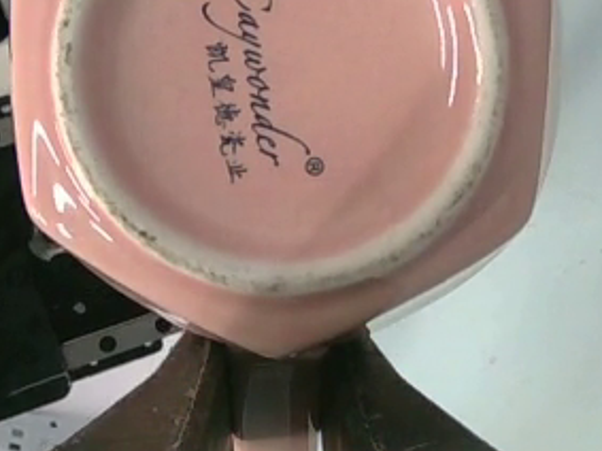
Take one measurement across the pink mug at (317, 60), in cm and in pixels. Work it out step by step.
Physical size ≈ 5.8 cm
Endpoints: (13, 60), (552, 60)
Apparent size = 552 - 13 = 539 px
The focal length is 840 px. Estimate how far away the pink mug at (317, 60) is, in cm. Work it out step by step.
Distance from the camera = focal length * physical size / apparent size = 840 * 5.8 / 539 = 9.0 cm
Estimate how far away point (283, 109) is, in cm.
9.0
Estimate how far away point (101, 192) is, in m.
0.087
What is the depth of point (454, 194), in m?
0.090
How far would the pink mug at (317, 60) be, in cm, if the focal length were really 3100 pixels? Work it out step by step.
Distance from the camera = focal length * physical size / apparent size = 3100 * 5.8 / 539 = 33.4 cm
